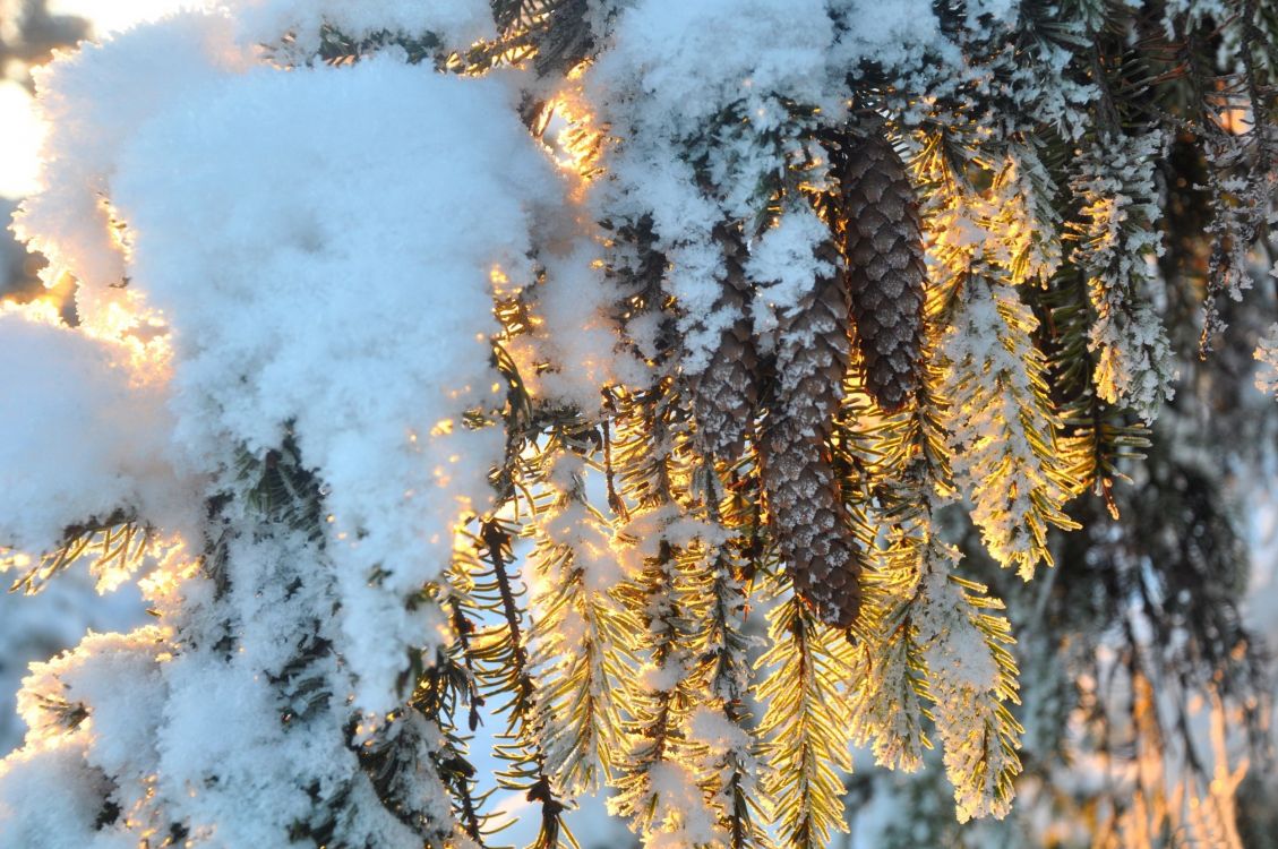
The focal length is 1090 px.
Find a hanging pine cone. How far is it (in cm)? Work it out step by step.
Position in the image: (809, 452)
Edge pixels: (824, 620), (829, 245)
Size in pixels = sqrt((829 - 824)^2 + (620 - 245)^2) = 375 px
True size: about 12.0 cm
Distance from the camera = focal length * true size / size in pixels = 1090 * 12.0 / 375 = 34.9 cm
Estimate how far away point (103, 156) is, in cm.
37.7
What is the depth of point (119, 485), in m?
0.360
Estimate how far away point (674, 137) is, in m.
0.367
